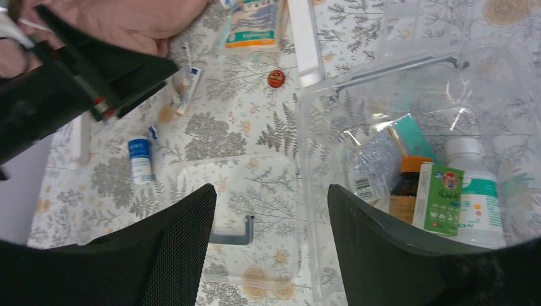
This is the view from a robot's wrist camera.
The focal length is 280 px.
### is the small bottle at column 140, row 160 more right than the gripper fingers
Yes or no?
no

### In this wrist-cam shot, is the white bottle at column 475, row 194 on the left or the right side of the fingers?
right

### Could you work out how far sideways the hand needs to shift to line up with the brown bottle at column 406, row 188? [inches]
5.1 in to the right

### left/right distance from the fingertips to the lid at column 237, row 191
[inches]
2.0 in to the left

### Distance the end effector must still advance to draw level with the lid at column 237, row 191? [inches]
5.4 in

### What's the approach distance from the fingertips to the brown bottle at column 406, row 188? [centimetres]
6.5 cm

